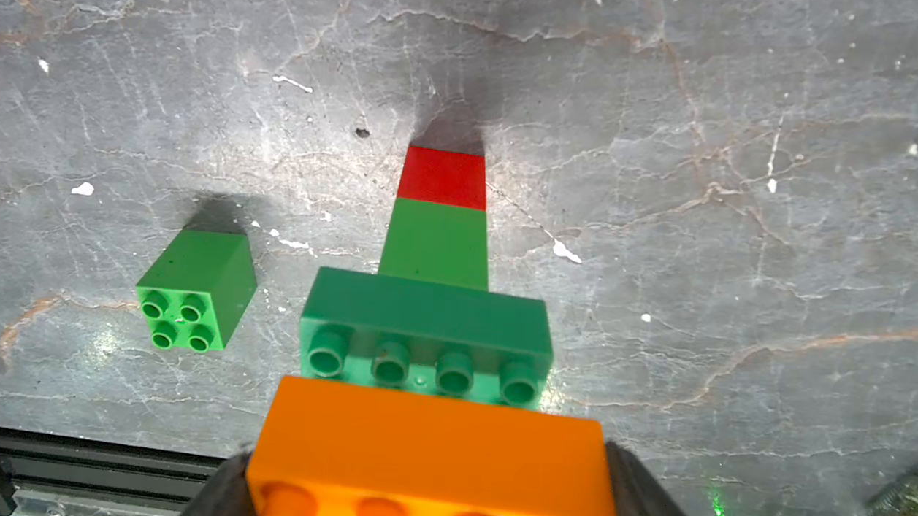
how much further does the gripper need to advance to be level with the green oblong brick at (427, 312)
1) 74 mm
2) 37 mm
2)
